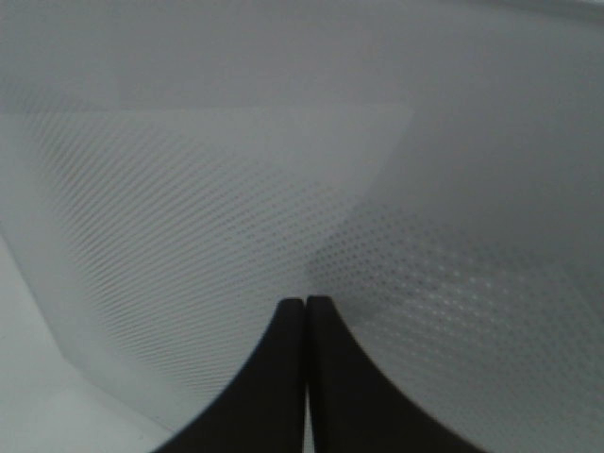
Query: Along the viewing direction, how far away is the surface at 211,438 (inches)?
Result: Around 2.5 in.
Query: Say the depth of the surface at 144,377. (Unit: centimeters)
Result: Depth: 24.0 cm.
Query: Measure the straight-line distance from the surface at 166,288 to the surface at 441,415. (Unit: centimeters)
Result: Roughly 10.4 cm in a straight line.
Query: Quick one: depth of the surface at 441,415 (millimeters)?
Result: Close to 133 mm.
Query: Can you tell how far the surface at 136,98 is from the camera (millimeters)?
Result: The depth is 133 mm.
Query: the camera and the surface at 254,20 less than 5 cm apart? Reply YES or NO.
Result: NO
